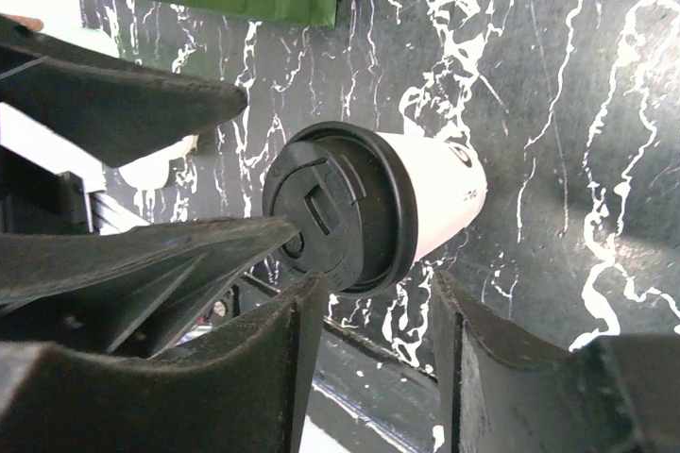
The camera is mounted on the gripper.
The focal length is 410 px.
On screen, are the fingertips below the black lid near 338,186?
yes
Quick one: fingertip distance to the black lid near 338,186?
0.048m
